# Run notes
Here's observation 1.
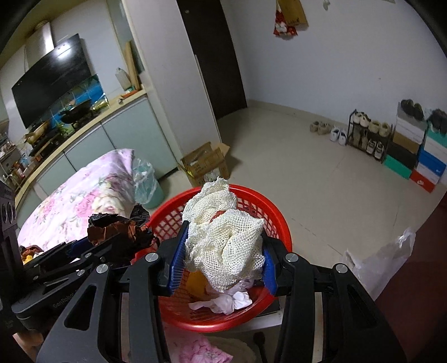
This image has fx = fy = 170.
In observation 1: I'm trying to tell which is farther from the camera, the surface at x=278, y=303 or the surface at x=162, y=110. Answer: surface at x=162, y=110
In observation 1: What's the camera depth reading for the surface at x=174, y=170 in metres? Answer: 1.505
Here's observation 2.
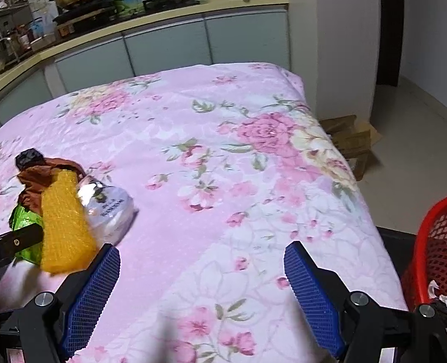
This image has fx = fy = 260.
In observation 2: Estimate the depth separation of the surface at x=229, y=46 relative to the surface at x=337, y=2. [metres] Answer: 0.331
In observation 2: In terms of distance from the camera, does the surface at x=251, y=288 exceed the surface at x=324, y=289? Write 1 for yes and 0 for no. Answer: 1
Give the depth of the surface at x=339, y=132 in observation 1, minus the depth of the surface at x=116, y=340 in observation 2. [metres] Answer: 1.101
